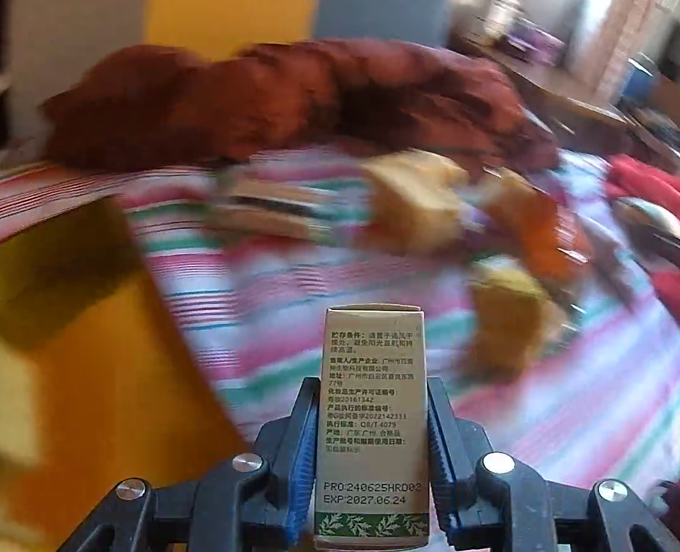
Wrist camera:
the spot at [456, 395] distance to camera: 250 millimeters
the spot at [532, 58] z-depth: 1101 millimeters
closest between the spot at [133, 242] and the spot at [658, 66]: the spot at [133, 242]
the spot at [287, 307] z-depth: 273 millimeters
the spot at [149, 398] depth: 213 millimeters
